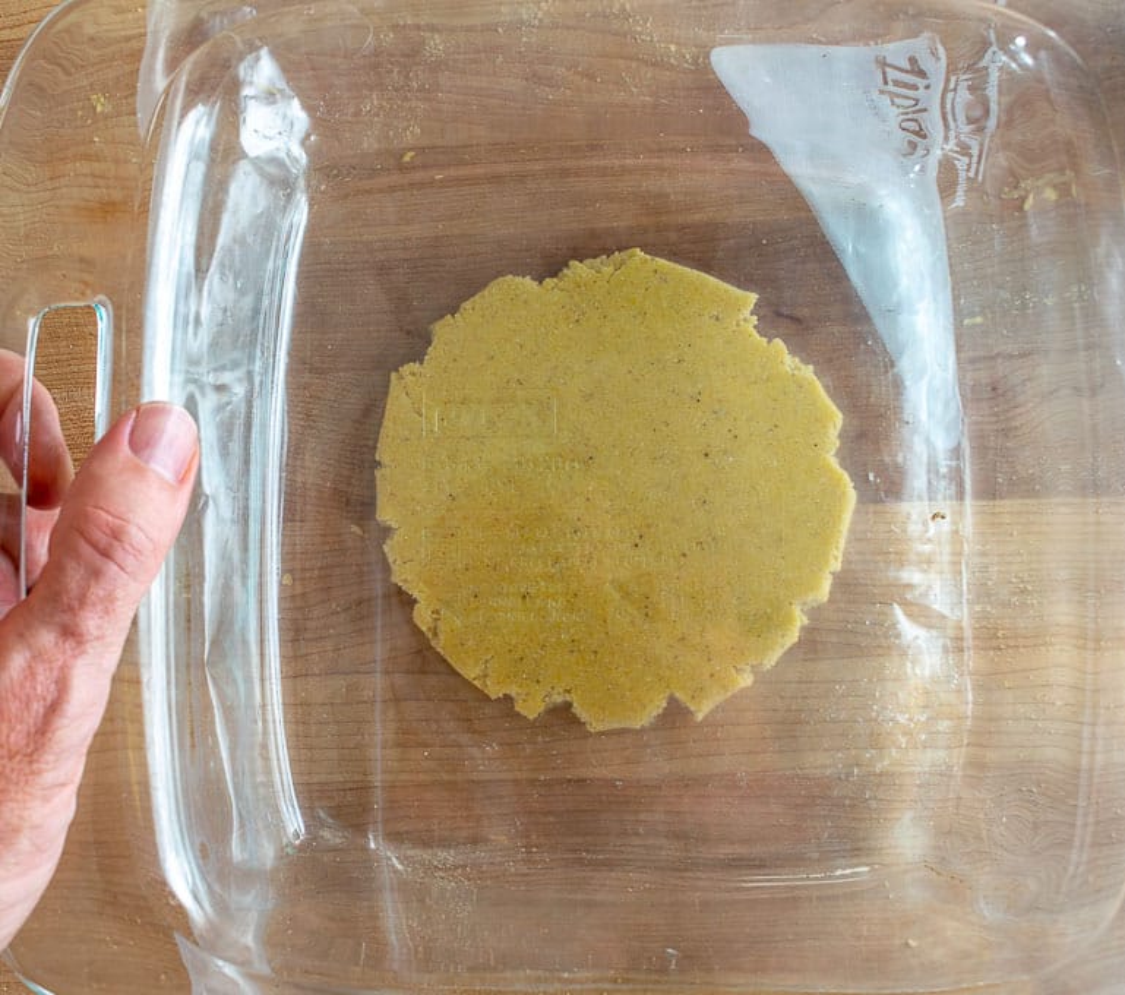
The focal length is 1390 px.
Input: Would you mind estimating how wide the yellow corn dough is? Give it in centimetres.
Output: 12.8
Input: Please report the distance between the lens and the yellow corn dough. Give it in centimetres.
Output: 37.0
